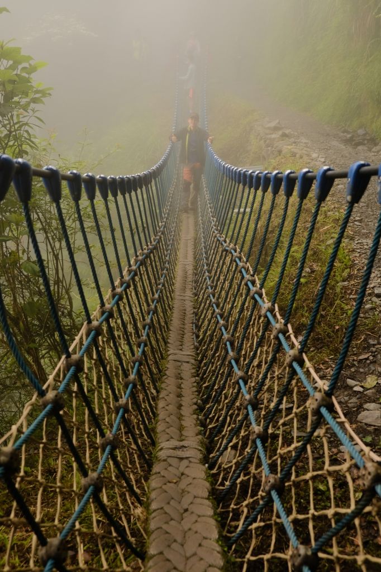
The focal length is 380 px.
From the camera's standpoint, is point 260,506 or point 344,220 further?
point 260,506

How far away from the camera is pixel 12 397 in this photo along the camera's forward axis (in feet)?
8.63

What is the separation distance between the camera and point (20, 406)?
3104 mm

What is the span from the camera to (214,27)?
62.1ft

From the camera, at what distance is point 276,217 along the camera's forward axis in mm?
4172

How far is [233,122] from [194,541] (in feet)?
33.7

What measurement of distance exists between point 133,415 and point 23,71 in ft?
6.45

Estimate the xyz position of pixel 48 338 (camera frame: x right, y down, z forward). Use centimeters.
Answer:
(-95, 35, 256)

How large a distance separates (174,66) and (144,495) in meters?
19.5

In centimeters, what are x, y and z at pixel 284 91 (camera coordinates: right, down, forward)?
(258, -535, 1055)

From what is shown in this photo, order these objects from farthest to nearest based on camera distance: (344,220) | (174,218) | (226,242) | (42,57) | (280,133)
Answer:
(42,57) > (280,133) > (174,218) > (226,242) > (344,220)

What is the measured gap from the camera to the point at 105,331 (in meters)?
2.15

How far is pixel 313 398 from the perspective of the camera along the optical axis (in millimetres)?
931

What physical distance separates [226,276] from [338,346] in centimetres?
80

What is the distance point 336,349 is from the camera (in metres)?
2.20

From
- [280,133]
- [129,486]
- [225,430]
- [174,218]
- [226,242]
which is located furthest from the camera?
[280,133]

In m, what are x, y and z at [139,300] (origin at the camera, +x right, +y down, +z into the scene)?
(-0.29, 0.08, 2.20)

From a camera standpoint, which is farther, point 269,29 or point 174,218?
point 269,29

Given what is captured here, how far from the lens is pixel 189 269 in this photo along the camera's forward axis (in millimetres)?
4078

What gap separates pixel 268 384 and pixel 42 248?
27.6ft

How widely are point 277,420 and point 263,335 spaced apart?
2.18 feet

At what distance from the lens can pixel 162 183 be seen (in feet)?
16.8

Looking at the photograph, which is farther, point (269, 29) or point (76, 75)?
point (76, 75)
